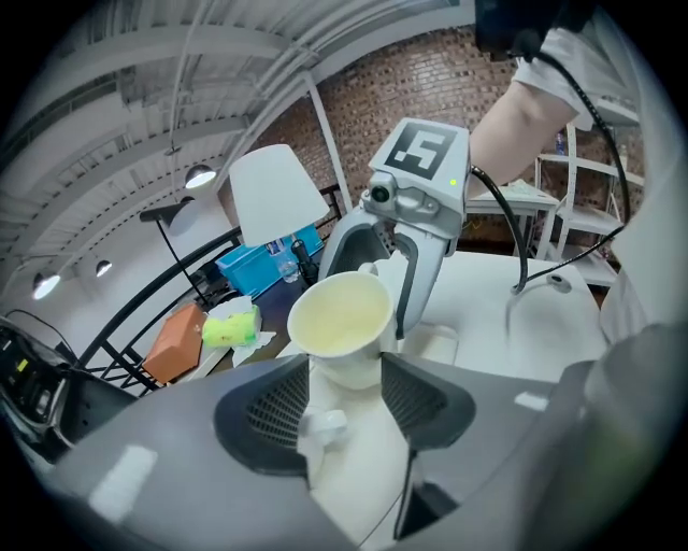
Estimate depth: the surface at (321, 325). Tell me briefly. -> Measured from the camera, the surface at (321, 325) is 136 mm away.
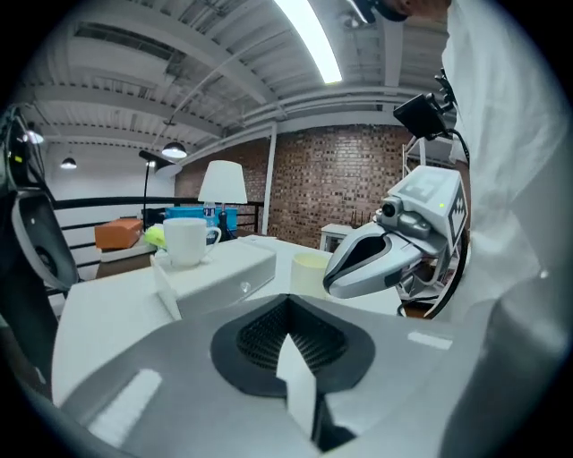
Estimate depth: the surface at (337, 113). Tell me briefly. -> Measured from the camera, the surface at (337, 113) is 1735 mm away.
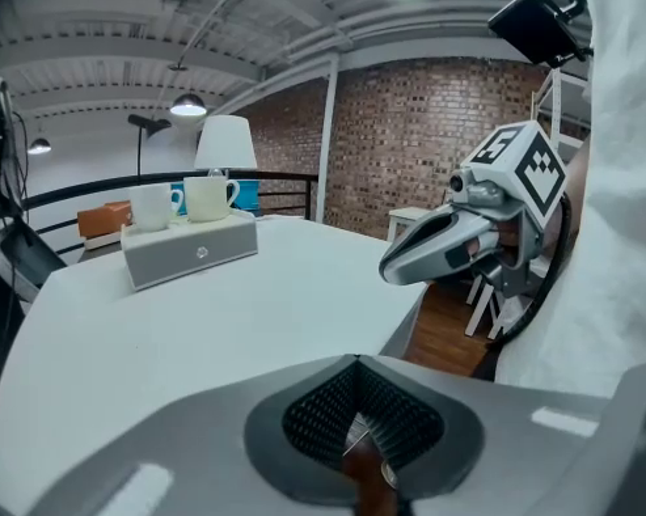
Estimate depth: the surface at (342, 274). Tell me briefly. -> Measured from the camera, the surface at (342, 274) is 352 mm away.
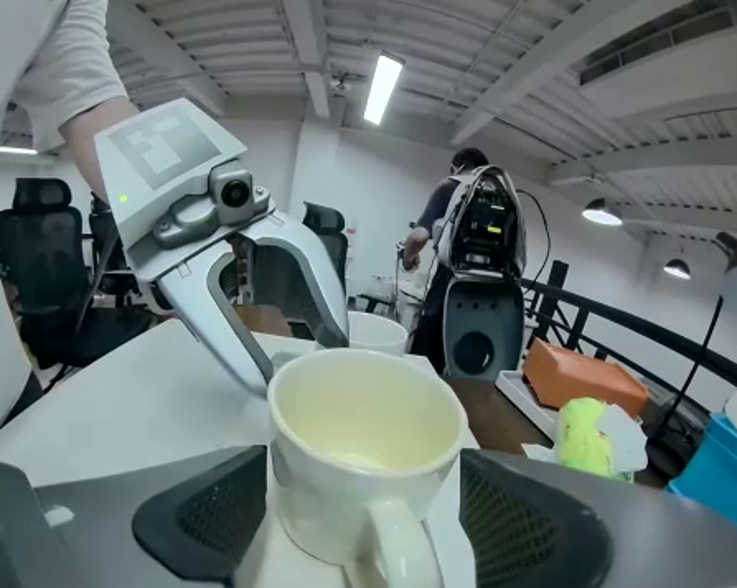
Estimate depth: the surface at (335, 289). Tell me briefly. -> Measured from the camera, the surface at (335, 289) is 162 mm away.
